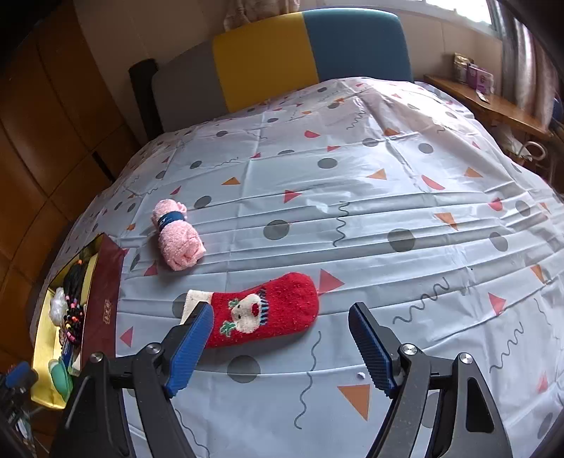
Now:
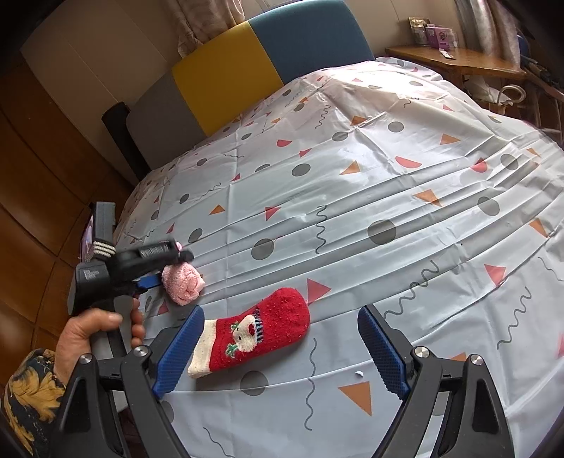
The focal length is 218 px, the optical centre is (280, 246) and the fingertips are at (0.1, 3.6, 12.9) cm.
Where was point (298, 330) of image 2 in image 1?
[306, 320]
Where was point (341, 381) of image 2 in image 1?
[341, 380]
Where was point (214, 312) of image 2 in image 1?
[210, 284]
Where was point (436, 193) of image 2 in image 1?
[454, 217]
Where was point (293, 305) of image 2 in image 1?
[305, 292]
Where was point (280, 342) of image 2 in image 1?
[285, 328]
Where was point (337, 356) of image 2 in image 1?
[340, 353]
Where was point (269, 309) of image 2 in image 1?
[277, 291]
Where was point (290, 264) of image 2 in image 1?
[305, 250]
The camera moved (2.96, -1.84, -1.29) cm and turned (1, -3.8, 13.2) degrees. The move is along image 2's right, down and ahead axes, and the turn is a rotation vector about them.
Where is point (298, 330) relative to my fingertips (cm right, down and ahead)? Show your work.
Same point in image 1: (306, 320)
Lens distortion: small
Without the rotation = (306, 320) rotated by (-1, 3.8, -13.2) degrees = (338, 315)
Disparity in x = 338 - 298 = 40 px
Pixels from centre = 338 - 280 = 58 px
Depth = (focal length * move right - pixels from centre * move ahead) / disparity = (218 * 2.96 - 58 * (-1.29)) / 40 = (645.28 - (-74.82)) / 40 = 720.1 / 40 = 18.0 cm
Right of the camera ≈ 1.6 cm
Down from the camera ≈ 7.4 cm
From the fingertips = (right, down, depth) - fingertips = (1.6, 7.4, 18.0) - (0.1, 3.6, 12.9) = (1.5, 3.8, 5.1) cm
Would closing now pinch that exact spot? no
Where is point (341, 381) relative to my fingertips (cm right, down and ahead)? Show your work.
Same point in image 1: (341, 380)
Lens distortion: too large to triangulate
Depth ≈ 14.7 cm
Right of the camera ≈ 5.0 cm
Down from the camera ≈ 11.0 cm
From the fingertips = (right, down, depth) - fingertips = (5.0, 11.0, 14.7) - (0.1, 3.6, 12.9) = (4.9, 7.4, 1.8) cm
Would closing now pinch that exact spot? no
